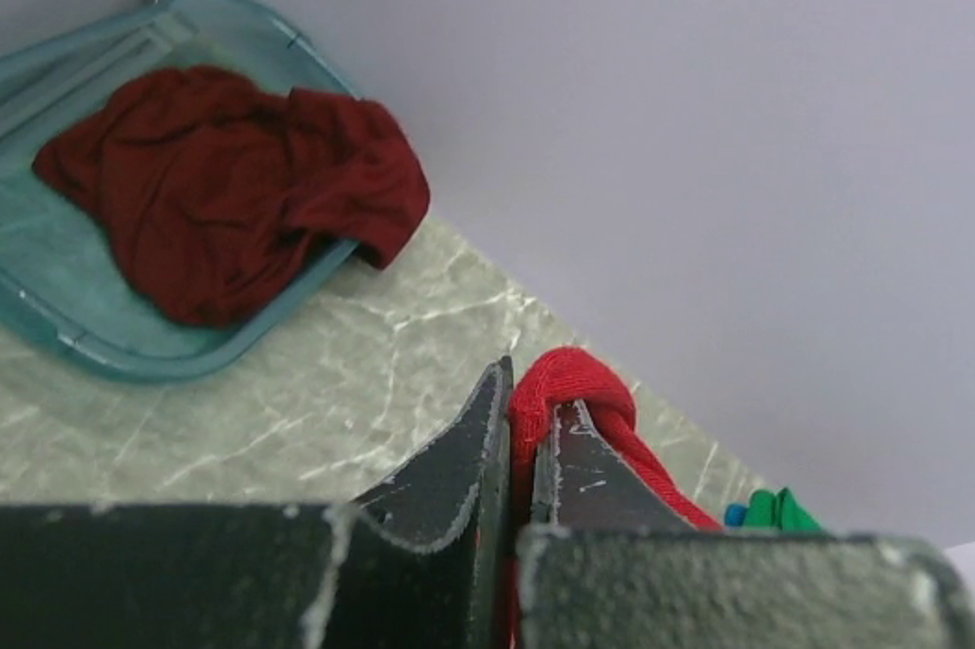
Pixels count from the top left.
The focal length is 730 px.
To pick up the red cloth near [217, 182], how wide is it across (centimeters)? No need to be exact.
about 26 centimetres
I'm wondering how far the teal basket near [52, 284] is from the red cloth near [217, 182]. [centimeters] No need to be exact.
about 15 centimetres
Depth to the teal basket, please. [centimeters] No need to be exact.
about 52 centimetres
